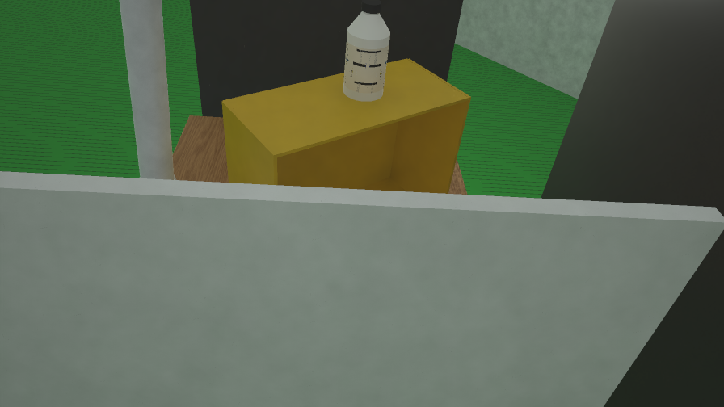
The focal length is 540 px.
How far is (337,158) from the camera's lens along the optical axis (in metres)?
1.072

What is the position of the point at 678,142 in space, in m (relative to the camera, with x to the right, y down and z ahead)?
(0.570, -0.110, 0.971)

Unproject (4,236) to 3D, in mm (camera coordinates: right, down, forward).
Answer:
(-284, 26, 428)

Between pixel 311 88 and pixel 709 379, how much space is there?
80.2cm

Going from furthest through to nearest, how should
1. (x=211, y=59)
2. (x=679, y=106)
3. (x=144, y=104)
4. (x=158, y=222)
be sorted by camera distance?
(x=211, y=59), (x=679, y=106), (x=144, y=104), (x=158, y=222)

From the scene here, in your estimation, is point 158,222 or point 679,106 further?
point 679,106

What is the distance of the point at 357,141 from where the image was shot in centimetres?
107.9

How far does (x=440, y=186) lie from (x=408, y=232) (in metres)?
0.642

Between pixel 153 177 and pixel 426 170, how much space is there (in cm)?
51.9

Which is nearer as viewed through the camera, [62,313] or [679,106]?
[62,313]

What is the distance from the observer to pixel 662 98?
102.4 cm

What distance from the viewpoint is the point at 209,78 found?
1466 millimetres

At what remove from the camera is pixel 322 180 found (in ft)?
3.547

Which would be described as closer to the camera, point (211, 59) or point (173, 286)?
point (173, 286)

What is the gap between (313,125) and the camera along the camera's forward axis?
0.814 metres

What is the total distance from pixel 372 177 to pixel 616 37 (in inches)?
24.63

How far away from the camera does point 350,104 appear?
2.868 feet

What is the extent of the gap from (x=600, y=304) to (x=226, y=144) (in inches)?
24.43

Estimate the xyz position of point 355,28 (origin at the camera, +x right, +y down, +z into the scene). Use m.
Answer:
(-0.009, -0.268, 0.826)

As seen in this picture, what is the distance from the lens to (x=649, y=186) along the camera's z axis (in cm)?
105.1

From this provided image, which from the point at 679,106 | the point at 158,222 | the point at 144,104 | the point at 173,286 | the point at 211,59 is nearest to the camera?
the point at 158,222

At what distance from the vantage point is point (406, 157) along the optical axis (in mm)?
1131

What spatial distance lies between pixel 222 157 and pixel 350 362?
0.779m
